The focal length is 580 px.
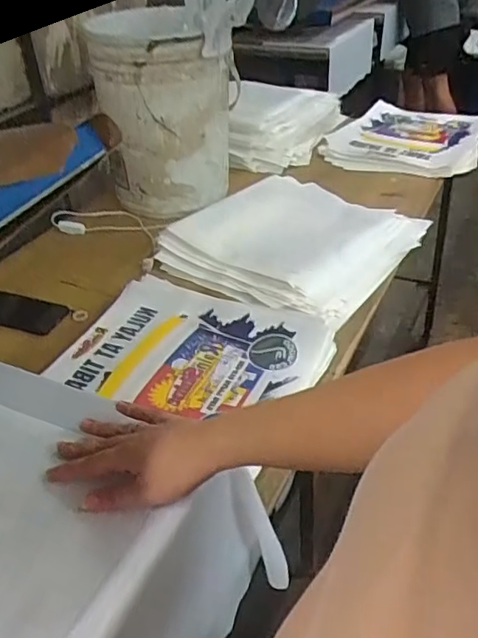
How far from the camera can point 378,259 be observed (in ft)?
3.648

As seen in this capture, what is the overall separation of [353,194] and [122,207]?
24.01 inches

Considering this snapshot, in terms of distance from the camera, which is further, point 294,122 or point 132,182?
point 294,122

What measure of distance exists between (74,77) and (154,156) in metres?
0.252

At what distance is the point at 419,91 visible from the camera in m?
2.503

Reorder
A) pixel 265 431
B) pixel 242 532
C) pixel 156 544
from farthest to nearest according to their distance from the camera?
pixel 242 532, pixel 156 544, pixel 265 431

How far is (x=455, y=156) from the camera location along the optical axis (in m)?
1.476

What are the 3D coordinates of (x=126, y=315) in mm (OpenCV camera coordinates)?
(-183, -5, 944)

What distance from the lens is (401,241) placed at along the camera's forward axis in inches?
44.40

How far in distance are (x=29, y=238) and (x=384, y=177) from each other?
855 mm

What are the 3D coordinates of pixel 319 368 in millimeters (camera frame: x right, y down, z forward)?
(119, 74, 860)

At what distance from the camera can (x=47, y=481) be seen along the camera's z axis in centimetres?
52.4

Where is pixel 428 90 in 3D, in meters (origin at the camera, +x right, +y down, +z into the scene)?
(0.824, -0.995, 2.540)

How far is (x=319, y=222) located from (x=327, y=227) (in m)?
0.019

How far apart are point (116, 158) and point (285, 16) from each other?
0.443 metres

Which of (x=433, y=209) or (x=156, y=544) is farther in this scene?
(x=433, y=209)

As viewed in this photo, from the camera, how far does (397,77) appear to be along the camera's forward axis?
2.539 m

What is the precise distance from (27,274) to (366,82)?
1.889 meters

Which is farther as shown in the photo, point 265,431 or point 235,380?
point 235,380

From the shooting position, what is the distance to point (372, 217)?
45.65 inches

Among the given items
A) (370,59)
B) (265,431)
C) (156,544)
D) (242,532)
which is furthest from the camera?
(370,59)

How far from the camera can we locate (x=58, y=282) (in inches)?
41.54

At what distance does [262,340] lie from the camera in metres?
0.877
